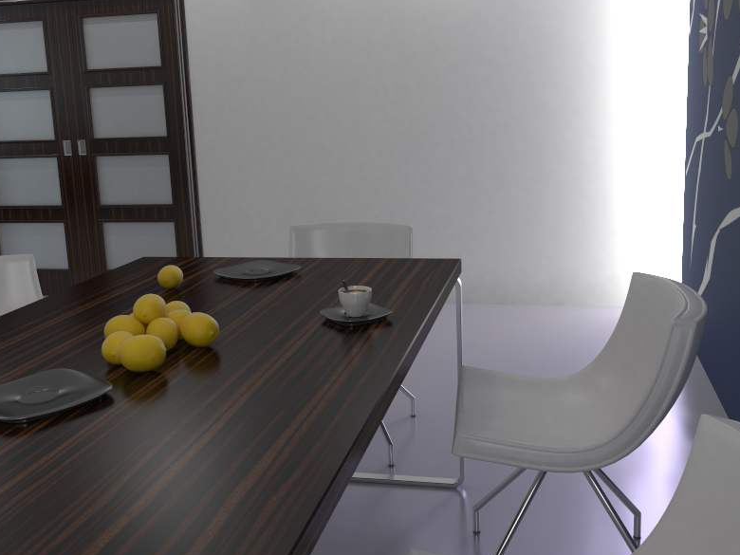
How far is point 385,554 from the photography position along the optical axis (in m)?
2.48

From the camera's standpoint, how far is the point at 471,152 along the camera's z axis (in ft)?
16.6

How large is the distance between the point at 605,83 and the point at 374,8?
1428 mm

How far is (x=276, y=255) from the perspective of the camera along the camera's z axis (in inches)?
215

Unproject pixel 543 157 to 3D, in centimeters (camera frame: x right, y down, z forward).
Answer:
(102, -71, 496)

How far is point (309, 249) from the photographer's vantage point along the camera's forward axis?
11.2ft

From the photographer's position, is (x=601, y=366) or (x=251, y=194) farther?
(x=251, y=194)

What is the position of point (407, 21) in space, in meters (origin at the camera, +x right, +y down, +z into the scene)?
(0.22, -1.52, 4.95)

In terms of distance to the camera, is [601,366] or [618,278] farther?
[618,278]

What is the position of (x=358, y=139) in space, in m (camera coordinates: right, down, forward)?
(-0.07, -0.85, 5.18)

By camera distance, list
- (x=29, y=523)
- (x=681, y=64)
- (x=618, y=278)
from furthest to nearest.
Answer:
(x=618, y=278), (x=681, y=64), (x=29, y=523)

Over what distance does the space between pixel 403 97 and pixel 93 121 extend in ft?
6.94

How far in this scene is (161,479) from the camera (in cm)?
123

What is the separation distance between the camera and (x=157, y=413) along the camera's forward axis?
149cm

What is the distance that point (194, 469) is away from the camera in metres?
1.26

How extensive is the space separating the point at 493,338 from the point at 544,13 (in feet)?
6.18

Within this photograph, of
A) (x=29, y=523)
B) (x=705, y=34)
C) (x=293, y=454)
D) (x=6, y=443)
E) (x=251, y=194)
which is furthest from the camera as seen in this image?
(x=251, y=194)

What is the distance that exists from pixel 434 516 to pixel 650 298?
0.98 meters

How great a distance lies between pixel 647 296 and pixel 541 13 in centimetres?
296

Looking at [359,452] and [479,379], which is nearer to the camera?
[359,452]

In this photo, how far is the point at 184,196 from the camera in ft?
18.2

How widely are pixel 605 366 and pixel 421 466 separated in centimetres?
93

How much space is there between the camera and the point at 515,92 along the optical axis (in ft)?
16.1
